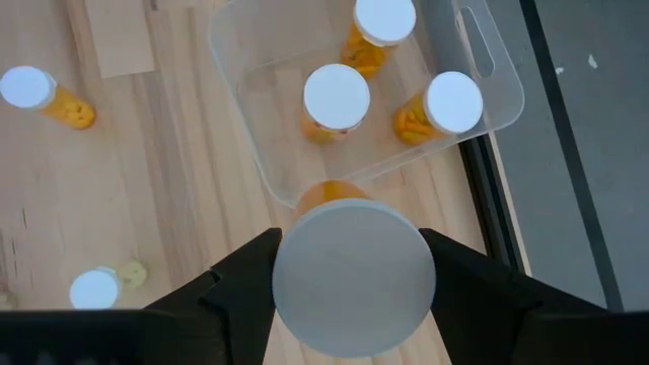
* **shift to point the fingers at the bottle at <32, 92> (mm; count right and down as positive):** -188, -38
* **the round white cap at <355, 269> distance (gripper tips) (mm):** 24
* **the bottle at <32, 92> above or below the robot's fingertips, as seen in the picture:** above
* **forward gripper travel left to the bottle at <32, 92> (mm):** 109
